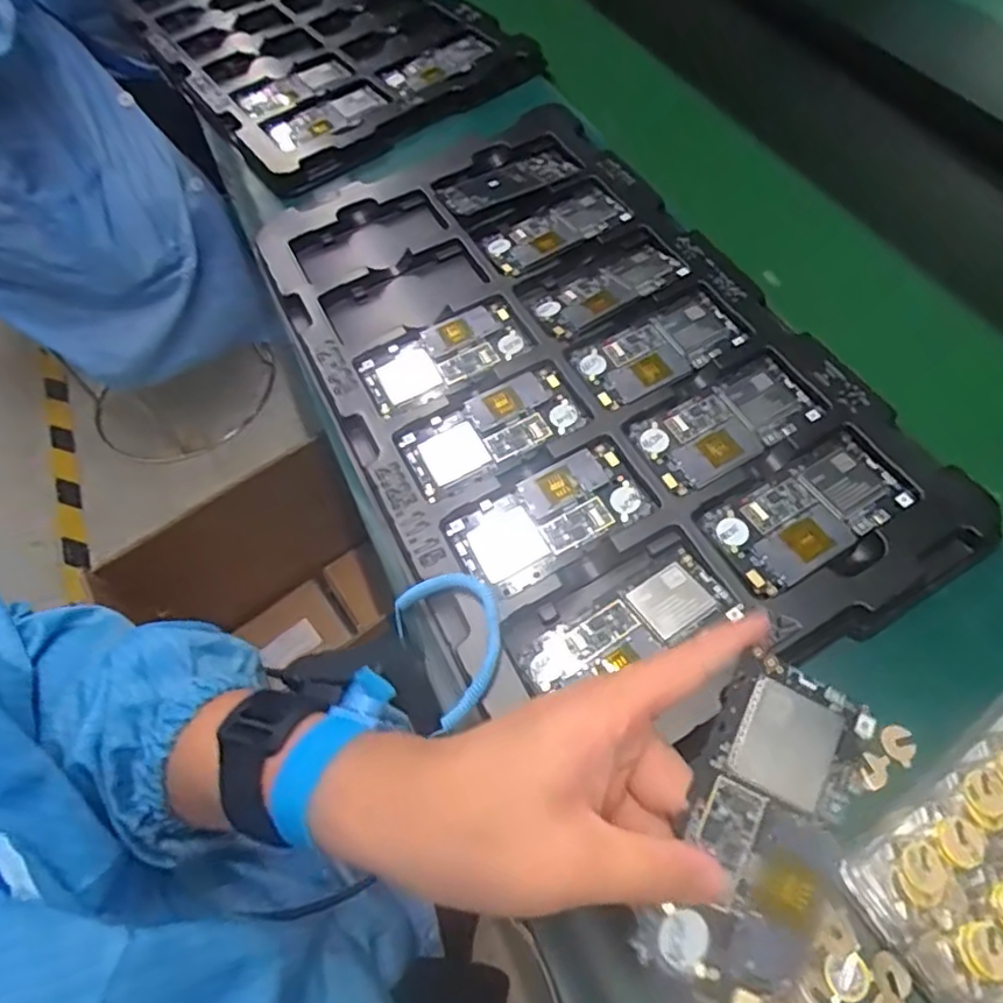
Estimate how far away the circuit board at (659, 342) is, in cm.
53.7
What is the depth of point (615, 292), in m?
0.567
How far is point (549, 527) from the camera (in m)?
0.462
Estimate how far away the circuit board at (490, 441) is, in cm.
50.7
